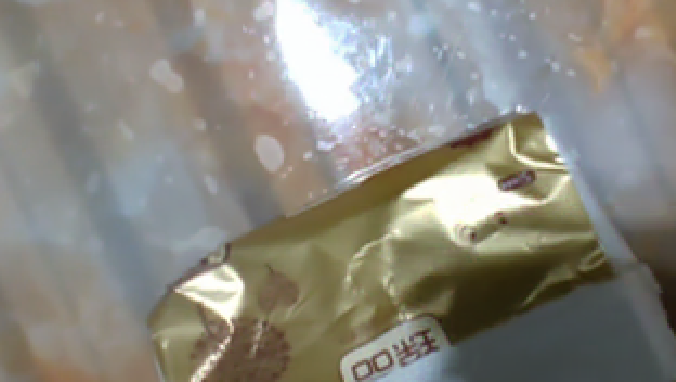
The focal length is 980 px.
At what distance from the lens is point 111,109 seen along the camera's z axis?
0.985 feet

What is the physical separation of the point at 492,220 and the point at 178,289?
0.272ft

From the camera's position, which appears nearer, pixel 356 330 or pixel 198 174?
pixel 356 330

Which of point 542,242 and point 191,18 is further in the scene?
point 191,18

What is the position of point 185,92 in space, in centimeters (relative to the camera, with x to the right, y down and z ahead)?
(-4.7, -3.0, 29.9)

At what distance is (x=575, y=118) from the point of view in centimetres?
29.4

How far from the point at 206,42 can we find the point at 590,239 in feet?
0.426

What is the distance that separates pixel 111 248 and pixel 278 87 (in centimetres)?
7.2

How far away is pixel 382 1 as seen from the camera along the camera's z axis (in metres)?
0.295

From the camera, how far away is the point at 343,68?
0.972 ft

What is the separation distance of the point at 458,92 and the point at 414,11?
2.7cm

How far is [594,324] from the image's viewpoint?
234 mm

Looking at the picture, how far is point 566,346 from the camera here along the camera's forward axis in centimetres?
23.3

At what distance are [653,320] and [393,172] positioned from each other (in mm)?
73

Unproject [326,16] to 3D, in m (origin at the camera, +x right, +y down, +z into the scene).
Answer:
(-0.004, -0.053, 0.296)

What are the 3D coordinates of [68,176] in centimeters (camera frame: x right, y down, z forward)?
(-8.3, -0.4, 30.2)

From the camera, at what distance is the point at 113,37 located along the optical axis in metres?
0.299

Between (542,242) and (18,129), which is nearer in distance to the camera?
(542,242)

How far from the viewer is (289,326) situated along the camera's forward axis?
0.247 metres

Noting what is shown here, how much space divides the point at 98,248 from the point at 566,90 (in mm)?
150

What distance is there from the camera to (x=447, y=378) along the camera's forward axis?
23.3 cm
